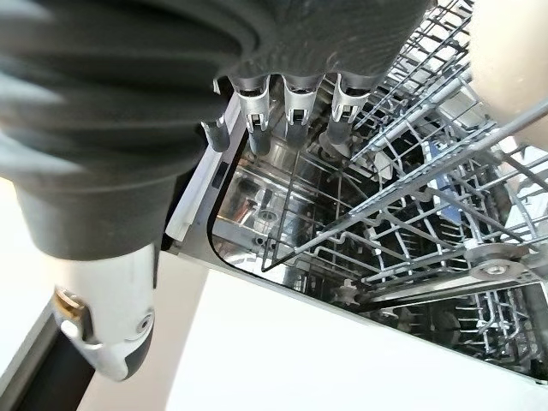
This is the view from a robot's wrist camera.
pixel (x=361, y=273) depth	35.2 cm
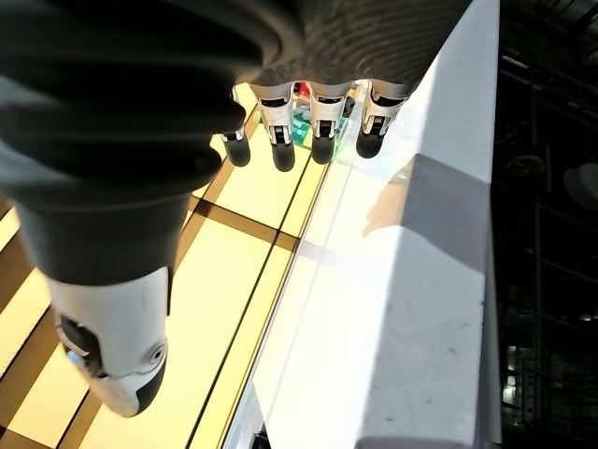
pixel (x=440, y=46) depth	8.1 cm
